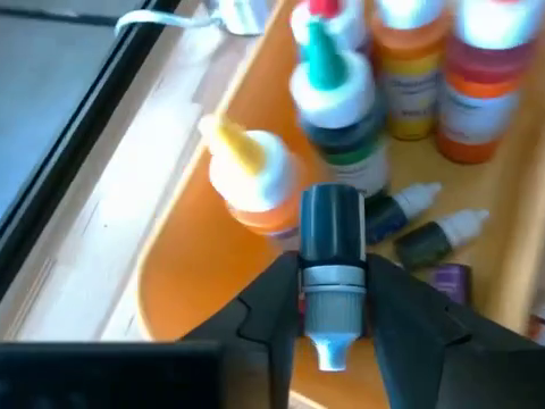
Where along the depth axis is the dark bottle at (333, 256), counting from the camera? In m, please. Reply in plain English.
The distance between the lens and the dark bottle at (333, 256) is 0.095 meters.
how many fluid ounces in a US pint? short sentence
There are 16 US fluid ounces in a US pint.
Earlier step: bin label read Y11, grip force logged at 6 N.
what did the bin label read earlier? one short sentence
The bin label read Y11.
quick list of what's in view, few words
gripper, small bottles, larger capped bottles, orange tray
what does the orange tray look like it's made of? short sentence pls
It looks like it's made of plastic.
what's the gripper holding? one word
Bottle
